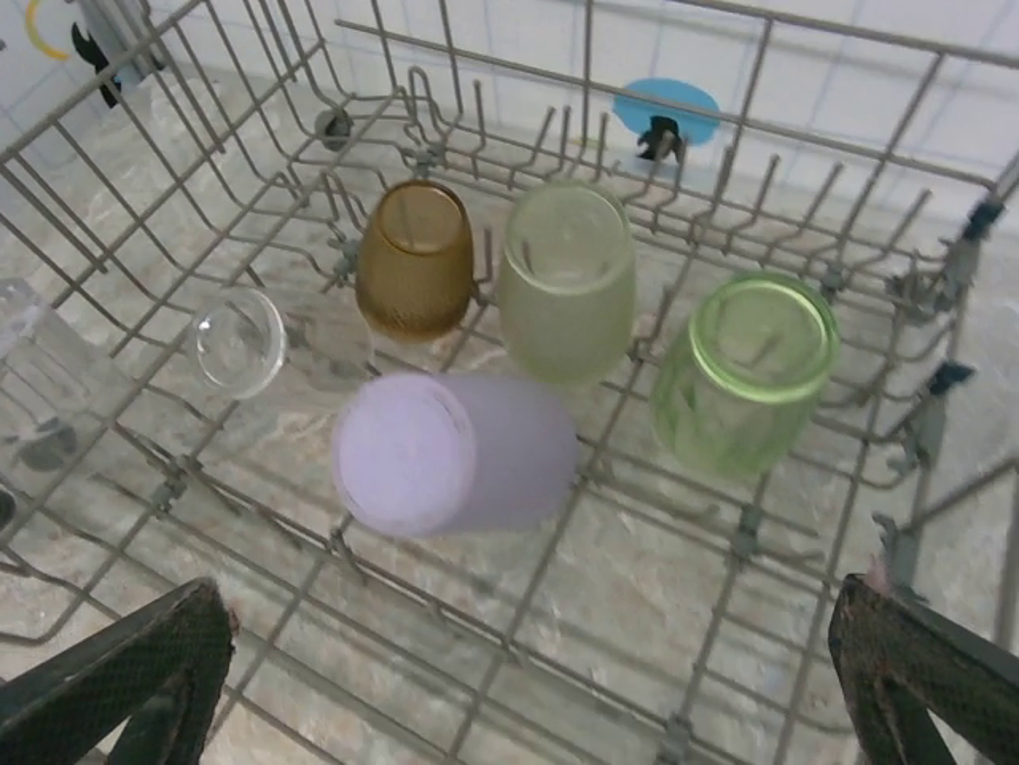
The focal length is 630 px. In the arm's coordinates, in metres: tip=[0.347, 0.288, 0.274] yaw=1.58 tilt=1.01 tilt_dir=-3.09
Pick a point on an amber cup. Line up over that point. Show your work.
Amber cup: pixel (416, 262)
Spot straight below the gripper: (563, 721)
Error right in the image ≈ -0.071 m
Error up in the image ≈ 0.221 m
Image right, in the arm's axes = (cos(yaw), sin(yaw)) = (cos(1.58), sin(1.58)) = (-0.009, 1.000)
Image up, in the arm's axes = (-sin(yaw), cos(yaw)) = (-1.000, -0.009)
Move = error right · image right + error up · image up = -0.071 · (-0.009, 1.000) + 0.221 · (-1.000, -0.009) = (-0.220, -0.073) m
Target = tip + move = (0.347, 0.288) + (-0.220, -0.073) = (0.127, 0.215) m
Distance to move = √((-0.220)² + (-0.073)²) = 0.232 m
Lined up before the move (within 0.02 m)? 0.232 ≥ 0.02, so no
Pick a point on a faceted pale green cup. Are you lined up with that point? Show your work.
Faceted pale green cup: pixel (744, 373)
Spot straight below the gripper: (563, 721)
Error right in the image ≈ 0.086 m
Error up in the image ≈ 0.127 m
Image right, in the arm's axes = (cos(yaw), sin(yaw)) = (cos(1.58), sin(1.58)) = (-0.009, 1.000)
Image up, in the arm's axes = (-sin(yaw), cos(yaw)) = (-1.000, -0.009)
Move = error right · image right + error up · image up = 0.086 · (-0.009, 1.000) + 0.127 · (-1.000, -0.009) = (-0.128, 0.085) m
Target = tip + move = (0.347, 0.288) + (-0.128, 0.085) = (0.219, 0.373) m
Distance to move = √((-0.128)² + 0.085²) = 0.154 m
Lined up (within 0.02 m)? 0.154 ≥ 0.02, so no
